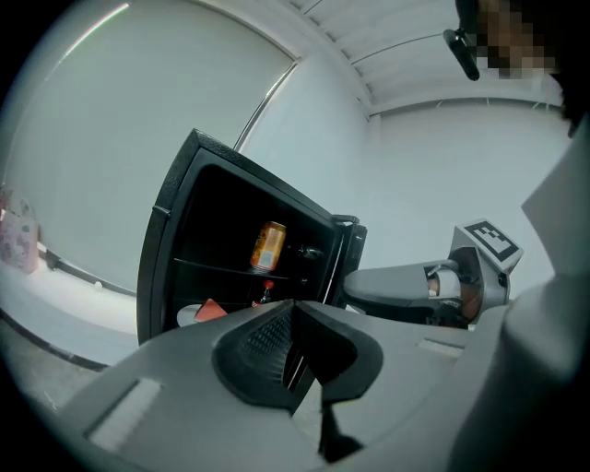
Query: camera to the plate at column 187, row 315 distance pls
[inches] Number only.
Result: 10.9
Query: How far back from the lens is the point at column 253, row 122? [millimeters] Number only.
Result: 684
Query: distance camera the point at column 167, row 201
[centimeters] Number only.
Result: 12.2
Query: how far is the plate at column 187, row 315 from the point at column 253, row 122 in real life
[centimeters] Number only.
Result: 96.9
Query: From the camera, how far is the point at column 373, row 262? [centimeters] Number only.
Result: 96.0
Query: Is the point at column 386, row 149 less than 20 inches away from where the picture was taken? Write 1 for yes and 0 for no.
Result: 0
